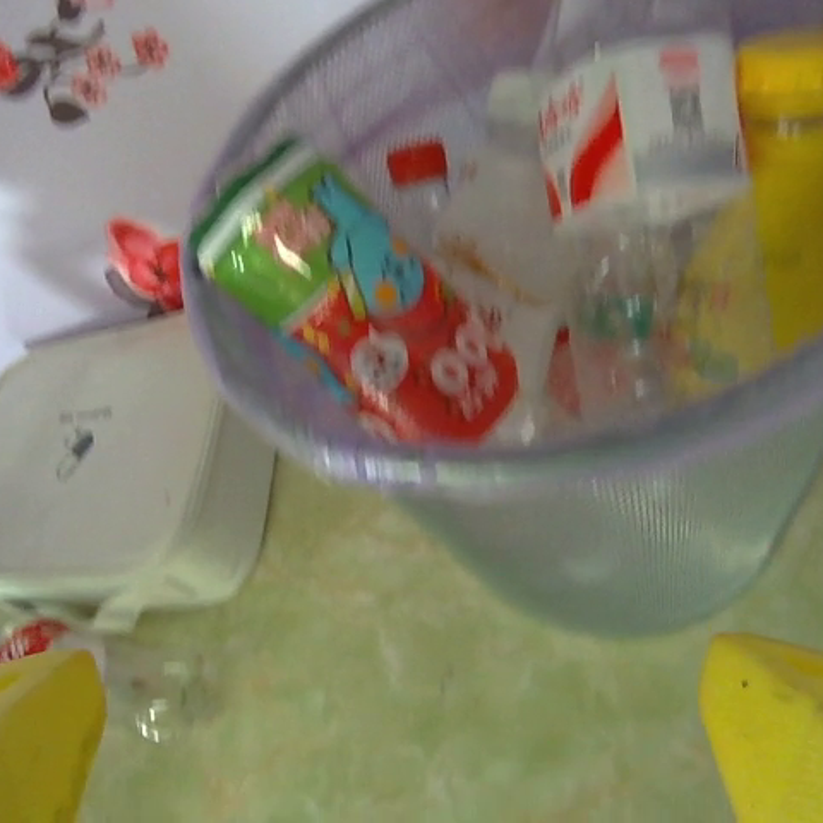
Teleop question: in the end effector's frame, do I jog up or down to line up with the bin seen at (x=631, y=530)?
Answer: down
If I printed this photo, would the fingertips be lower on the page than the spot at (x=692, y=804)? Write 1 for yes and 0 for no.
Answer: 0
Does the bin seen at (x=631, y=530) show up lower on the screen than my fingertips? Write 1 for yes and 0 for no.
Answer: 0
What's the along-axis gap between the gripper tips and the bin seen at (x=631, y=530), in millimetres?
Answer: around 136 mm
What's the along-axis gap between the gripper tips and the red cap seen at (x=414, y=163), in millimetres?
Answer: around 290 mm
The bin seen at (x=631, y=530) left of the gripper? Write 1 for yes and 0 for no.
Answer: 0
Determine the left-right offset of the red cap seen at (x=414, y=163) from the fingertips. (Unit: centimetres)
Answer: 1.2 cm to the right
